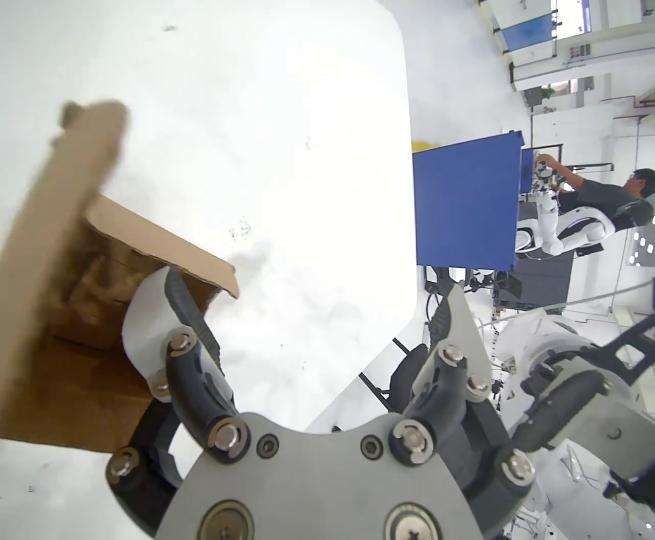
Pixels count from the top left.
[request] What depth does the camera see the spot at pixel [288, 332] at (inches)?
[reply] 11.7 in.
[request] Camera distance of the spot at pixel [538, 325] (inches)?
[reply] 10.4 in.
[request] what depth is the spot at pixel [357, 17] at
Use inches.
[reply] 12.9 in.
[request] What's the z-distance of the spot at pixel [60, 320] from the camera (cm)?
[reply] 14.7 cm.
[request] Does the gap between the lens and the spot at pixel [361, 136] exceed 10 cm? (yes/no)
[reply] Yes.
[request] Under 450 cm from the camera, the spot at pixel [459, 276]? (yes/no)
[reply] Yes.
